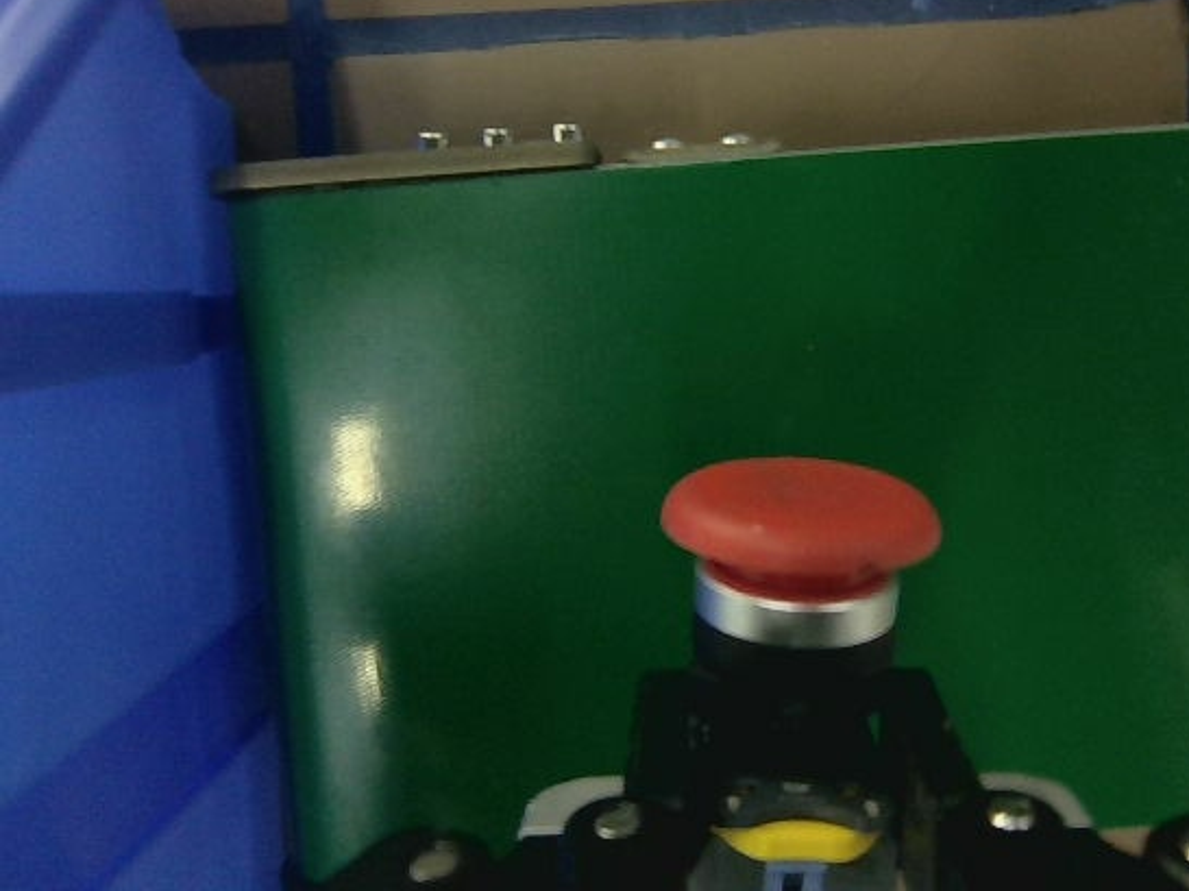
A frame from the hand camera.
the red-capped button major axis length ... 4.2 cm
